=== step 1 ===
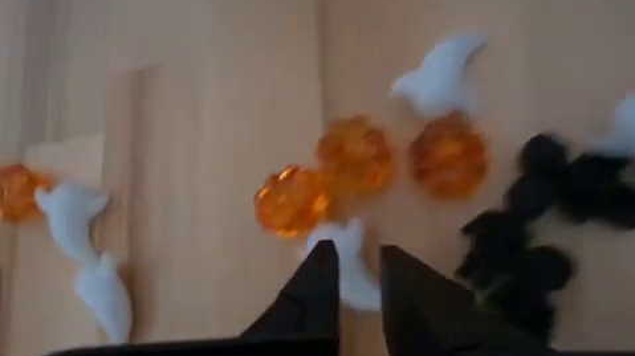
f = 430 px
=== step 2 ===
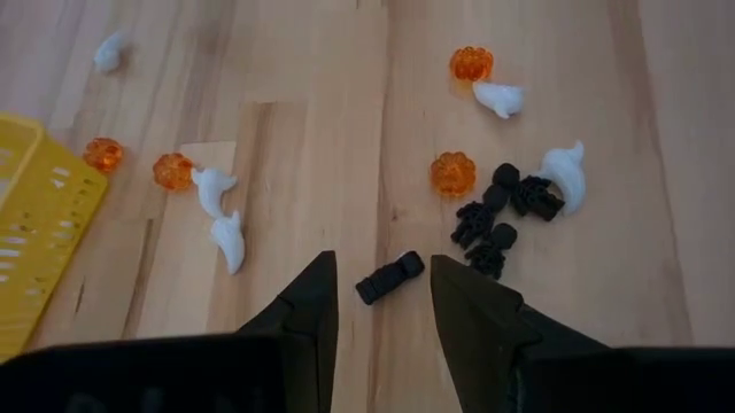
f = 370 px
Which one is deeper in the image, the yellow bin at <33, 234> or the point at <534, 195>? The yellow bin at <33, 234>.
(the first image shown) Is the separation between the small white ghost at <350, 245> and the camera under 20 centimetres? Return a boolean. True
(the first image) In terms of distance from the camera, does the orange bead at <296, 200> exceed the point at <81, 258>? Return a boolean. False
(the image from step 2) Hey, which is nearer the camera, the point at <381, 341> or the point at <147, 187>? The point at <381, 341>.
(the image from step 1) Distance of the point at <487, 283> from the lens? 11.4 centimetres.
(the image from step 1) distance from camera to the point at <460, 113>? 13.0 centimetres.
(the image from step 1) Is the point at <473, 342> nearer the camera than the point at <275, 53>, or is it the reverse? The point at <473, 342>.
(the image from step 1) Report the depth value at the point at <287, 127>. 15.0 centimetres.
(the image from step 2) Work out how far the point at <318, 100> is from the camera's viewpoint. 22.8 centimetres.
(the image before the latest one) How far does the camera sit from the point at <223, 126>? 15.8 centimetres.
